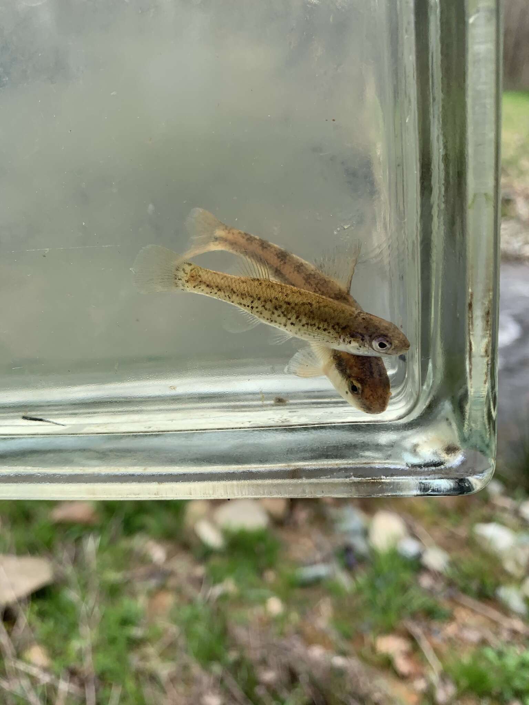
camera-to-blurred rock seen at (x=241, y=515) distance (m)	1.054
